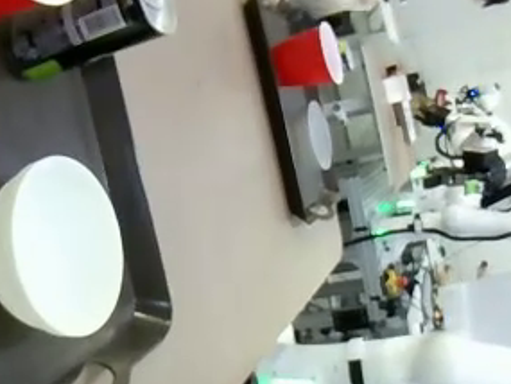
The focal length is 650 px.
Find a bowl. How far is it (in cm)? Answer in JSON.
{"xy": [52, 244], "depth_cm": 38.5}
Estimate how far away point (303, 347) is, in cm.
124.9
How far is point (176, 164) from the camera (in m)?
0.680
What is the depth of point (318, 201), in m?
1.164
